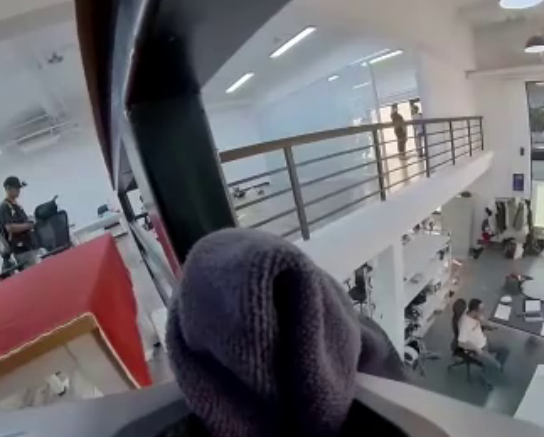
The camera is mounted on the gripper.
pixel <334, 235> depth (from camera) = 2.19 m
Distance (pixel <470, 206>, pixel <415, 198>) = 4.07 m
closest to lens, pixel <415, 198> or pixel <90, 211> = Pixel <415, 198>
